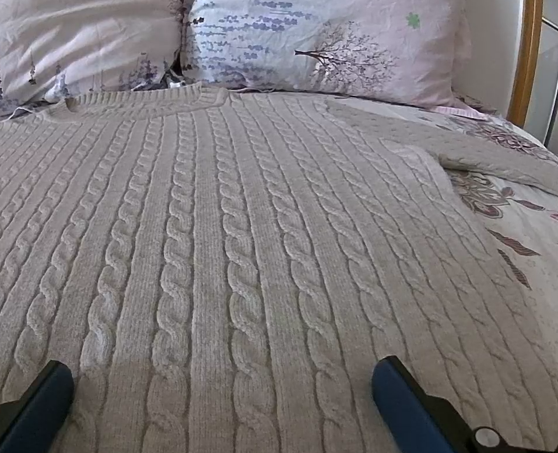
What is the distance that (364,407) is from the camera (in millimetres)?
91

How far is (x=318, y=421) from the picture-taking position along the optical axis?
87 millimetres

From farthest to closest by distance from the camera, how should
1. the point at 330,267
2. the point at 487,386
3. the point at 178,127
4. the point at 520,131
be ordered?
the point at 520,131 → the point at 178,127 → the point at 330,267 → the point at 487,386

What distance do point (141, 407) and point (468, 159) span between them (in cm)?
30.1

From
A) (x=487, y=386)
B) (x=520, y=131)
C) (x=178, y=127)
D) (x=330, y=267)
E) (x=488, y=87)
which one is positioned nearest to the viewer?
(x=487, y=386)

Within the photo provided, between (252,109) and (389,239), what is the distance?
224 mm

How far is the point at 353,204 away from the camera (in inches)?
7.25

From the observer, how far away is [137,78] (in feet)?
1.323

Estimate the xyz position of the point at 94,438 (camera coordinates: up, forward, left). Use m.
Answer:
(-0.055, 0.073, 0.047)

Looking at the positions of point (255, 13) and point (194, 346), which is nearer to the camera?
point (194, 346)

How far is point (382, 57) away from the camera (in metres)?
0.442

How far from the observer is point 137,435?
76 mm

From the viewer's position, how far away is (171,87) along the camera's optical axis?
0.419 metres

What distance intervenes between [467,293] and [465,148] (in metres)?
0.228

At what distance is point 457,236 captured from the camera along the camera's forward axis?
0.171 m

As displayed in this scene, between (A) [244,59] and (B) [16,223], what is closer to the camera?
(B) [16,223]

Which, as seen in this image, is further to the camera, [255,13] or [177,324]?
[255,13]

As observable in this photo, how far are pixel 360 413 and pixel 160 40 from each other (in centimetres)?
46.6

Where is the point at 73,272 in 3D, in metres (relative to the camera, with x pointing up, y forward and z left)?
(-0.017, 0.124, 0.080)

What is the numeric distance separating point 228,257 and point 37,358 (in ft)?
0.264

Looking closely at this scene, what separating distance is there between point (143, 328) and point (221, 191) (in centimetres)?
9.5

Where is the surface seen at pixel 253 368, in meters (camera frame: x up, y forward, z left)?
(-0.041, 0.099, 0.007)

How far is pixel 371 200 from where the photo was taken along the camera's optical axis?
19.1 cm
